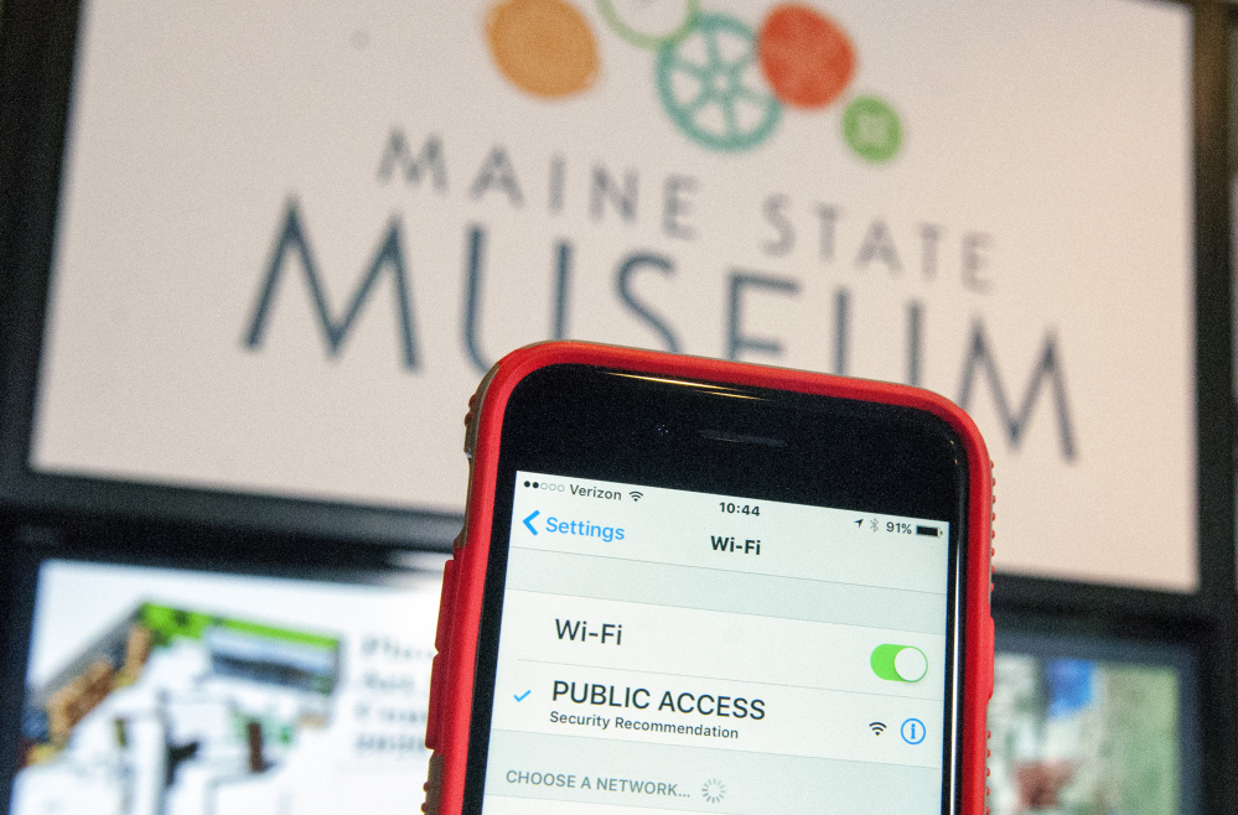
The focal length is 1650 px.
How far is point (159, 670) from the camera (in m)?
0.313
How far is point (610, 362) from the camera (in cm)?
21.8
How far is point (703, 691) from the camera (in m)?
0.213
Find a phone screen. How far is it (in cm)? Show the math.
Location: (718, 644)
Edges: (498, 637), (956, 644)
Apparent size = √((956 - 498)² + (644 - 637)²) = 458 px
Physical size ≈ 6.0 cm
Depth = focal length × physical size / apparent size = 1650 × 6.0 / 458 = 21.6 cm
